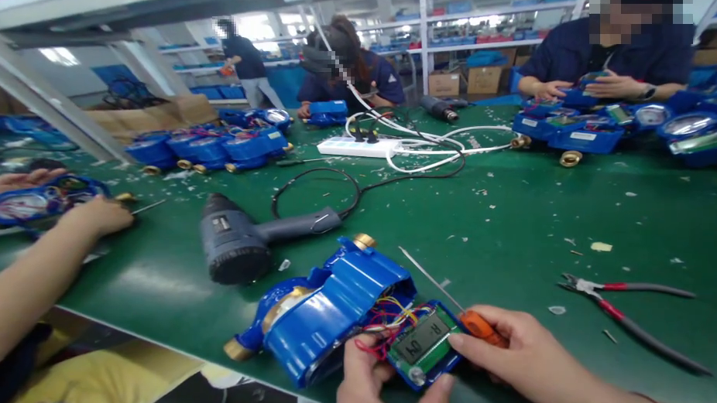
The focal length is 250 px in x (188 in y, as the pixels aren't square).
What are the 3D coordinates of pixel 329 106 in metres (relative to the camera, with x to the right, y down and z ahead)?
(-0.100, -0.474, 0.927)

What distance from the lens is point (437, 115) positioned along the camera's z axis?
846 mm

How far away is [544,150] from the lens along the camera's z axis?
1.818 feet

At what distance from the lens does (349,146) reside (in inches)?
27.32

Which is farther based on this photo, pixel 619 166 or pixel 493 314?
pixel 619 166

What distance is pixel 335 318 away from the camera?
0.710ft

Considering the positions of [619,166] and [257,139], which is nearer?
[619,166]

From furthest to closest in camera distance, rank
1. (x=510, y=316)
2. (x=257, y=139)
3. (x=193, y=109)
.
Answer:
(x=193, y=109), (x=257, y=139), (x=510, y=316)

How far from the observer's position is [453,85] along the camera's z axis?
12.259ft

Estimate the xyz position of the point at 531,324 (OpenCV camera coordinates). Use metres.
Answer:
(0.141, 0.133, 0.187)

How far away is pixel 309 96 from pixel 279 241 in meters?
1.120

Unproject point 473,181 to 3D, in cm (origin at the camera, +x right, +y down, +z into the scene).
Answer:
(24.3, -5.8, 48.7)

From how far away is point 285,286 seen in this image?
28.0 centimetres

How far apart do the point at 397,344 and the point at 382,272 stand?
74mm

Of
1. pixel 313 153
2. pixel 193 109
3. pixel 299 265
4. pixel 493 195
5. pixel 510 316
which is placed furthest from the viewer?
pixel 193 109

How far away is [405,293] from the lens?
292mm

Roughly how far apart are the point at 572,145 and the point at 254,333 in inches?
25.64

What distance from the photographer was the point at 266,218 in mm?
489

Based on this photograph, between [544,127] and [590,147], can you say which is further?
[544,127]

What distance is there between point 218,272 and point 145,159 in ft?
2.249

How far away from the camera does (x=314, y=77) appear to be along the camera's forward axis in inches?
44.97

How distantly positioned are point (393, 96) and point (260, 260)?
1.092 metres

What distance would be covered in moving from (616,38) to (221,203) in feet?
4.080
